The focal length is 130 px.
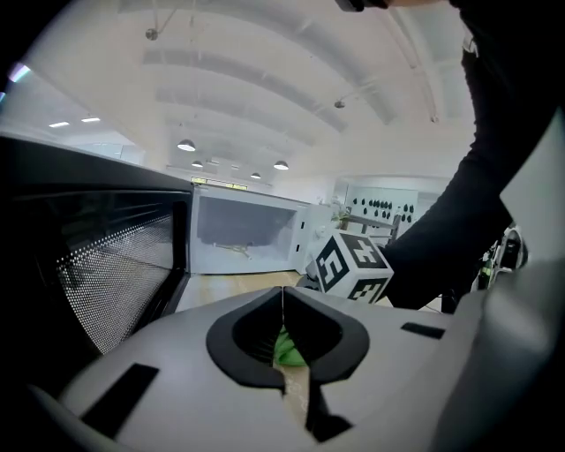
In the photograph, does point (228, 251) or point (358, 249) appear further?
point (228, 251)

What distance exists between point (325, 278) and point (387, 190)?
5065mm

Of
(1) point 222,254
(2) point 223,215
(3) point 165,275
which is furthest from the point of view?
(2) point 223,215

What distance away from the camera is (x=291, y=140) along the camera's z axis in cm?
390.9

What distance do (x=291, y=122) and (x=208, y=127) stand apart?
2528mm

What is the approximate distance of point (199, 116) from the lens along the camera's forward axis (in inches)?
110.04

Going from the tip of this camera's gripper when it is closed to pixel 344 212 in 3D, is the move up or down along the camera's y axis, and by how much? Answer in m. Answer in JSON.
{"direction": "up", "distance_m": 0.104}

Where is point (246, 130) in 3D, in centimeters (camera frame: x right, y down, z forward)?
(-106.7, -285.5, 353.0)

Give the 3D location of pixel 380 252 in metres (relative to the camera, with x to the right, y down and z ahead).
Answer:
(0.119, 0.035, 0.139)

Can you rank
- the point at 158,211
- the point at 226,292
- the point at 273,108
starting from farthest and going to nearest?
the point at 273,108 → the point at 226,292 → the point at 158,211

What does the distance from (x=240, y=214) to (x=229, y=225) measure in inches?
2.39

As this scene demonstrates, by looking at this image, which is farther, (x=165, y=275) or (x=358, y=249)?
(x=165, y=275)

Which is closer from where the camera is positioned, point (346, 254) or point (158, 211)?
point (346, 254)

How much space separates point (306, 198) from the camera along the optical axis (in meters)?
4.630

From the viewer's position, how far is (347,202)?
4.648m

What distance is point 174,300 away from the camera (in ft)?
0.590

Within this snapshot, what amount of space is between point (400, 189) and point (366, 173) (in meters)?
1.761

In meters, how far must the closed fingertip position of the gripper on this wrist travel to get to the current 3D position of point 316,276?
0.079

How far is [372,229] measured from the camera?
326.1 centimetres

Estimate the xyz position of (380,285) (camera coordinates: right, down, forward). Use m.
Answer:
(0.107, 0.067, 0.118)

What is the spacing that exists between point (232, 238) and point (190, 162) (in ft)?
19.394

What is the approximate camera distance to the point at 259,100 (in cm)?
247.4

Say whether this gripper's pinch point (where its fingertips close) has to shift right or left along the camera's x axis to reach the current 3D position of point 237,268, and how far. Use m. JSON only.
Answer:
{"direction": "left", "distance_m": 0.140}

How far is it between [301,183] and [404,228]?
378.8cm

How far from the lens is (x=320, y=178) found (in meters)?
4.127

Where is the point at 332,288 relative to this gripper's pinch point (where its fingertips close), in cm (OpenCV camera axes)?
(4.6, 1.6, 2.1)

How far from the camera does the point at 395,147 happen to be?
2.211 metres
